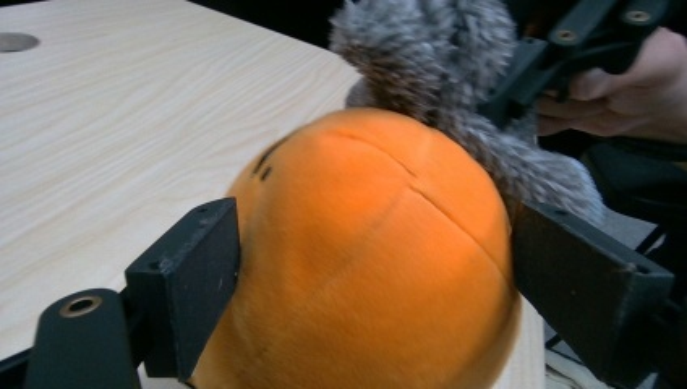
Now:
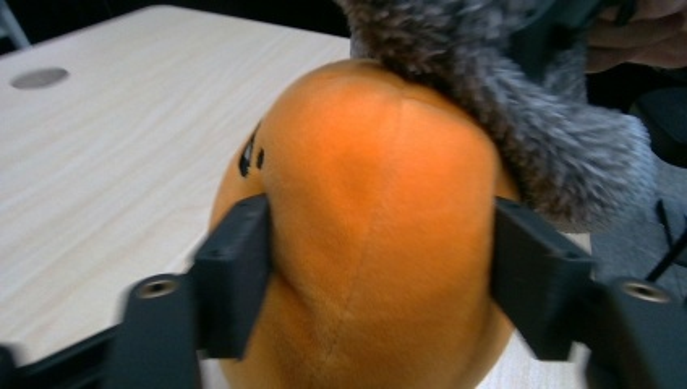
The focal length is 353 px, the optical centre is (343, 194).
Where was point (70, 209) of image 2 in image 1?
[33, 187]
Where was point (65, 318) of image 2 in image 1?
[20, 302]
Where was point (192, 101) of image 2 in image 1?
[174, 91]
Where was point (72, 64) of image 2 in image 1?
[43, 33]
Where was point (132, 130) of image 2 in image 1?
[108, 112]
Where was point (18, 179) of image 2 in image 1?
out of view
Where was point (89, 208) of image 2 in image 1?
[56, 187]
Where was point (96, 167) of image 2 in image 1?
[66, 146]
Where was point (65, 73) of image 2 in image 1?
[35, 41]
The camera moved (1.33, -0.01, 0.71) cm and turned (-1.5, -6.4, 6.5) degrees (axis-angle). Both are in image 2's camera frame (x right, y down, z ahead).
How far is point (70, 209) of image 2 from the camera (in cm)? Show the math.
Match in image 1: (33, 187)
Lens distortion: small
With the camera's turn undone = (33, 187) rotated by (1.5, 6.4, -6.5) degrees = (97, 209)
Disparity in x = 97 - 70 = 27 px
Pixels from centre = 97 - 343 = -246 px
Depth = (focal length * move right - pixels from centre * move ahead) / disparity = (353 * 1.33 - (-246) * 0.71) / 27 = (469.49 - (-174.66)) / 27 = 644.15 / 27 = 23.9 cm
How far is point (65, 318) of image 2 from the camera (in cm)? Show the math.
Match in image 1: (20, 302)
Lens distortion: small
With the camera's turn undone = (20, 302) rotated by (1.5, 6.4, -6.5) degrees = (100, 314)
Disparity in x = 100 - 65 = 35 px
Pixels from centre = 100 - 343 = -243 px
Depth = (focal length * move right - pixels from centre * move ahead) / disparity = (353 * 1.33 - (-243) * 0.71) / 35 = (469.49 - (-172.53)) / 35 = 642.02 / 35 = 18.3 cm
